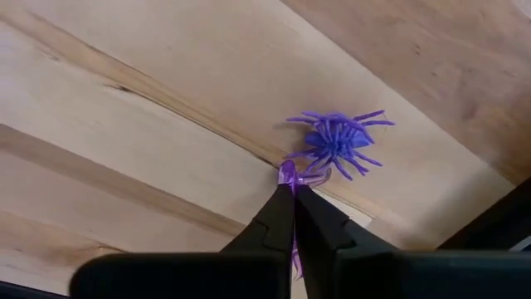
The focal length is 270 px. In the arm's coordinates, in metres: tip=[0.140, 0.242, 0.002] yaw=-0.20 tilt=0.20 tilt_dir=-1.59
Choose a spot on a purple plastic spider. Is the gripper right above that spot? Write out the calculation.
Purple plastic spider: at (342, 135)
Going straight down, the gripper lands at: (293, 179)
Offset right in the image ≈ 0.017 m
Offset up in the image ≈ 0.023 m
Image right, in the arm's axes = (cos(yaw), sin(yaw)) = (cos(-0.20), sin(-0.20)) = (0.980, -0.199)
Image up, in the arm's axes = (-sin(yaw), cos(yaw)) = (0.199, 0.980)
Move = offset right × image right + offset up × image up = 0.017 × (0.980, -0.199) + 0.023 × (0.199, 0.980) = (0.021, 0.019) m
New position = tip + move = (0.140, 0.242) + (0.021, 0.019) = (0.161, 0.261) m
Length of the move = √(0.021² + 0.019²) = 0.028 m
Lined up (within 0.02 m)? 0.028 ≥ 0.02, so no
